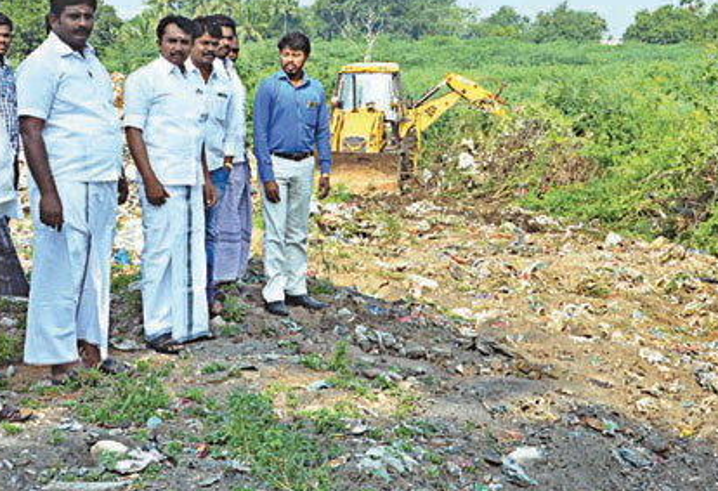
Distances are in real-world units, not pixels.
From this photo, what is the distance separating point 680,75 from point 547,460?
11286 mm

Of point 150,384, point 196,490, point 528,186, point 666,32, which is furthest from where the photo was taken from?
point 666,32

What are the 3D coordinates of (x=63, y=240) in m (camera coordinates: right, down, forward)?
(-1.45, -0.02, 5.16)

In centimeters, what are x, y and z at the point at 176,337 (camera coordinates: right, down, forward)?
(-102, 51, 597)

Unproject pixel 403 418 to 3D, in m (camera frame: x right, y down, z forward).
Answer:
(0.20, 0.81, 5.16)

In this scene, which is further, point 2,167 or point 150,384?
point 150,384

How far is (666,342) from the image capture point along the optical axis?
25.6 ft

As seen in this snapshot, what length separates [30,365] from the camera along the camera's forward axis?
17.1ft

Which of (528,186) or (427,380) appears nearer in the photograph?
(427,380)

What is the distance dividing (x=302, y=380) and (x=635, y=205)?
23.2ft

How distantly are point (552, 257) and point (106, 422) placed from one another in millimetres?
6350

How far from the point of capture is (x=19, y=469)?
13.8ft

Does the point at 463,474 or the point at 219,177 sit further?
the point at 219,177

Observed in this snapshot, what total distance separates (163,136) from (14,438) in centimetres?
202

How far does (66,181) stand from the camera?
511 cm

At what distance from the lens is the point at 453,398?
579 centimetres

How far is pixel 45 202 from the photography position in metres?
4.94

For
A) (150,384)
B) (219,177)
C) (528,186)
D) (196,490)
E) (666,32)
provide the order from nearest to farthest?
(196,490)
(150,384)
(219,177)
(528,186)
(666,32)

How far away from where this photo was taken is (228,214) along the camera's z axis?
287 inches

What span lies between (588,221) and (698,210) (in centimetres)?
129

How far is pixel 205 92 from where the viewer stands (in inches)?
242

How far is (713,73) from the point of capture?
40.4ft

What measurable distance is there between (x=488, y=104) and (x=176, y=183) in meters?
9.86
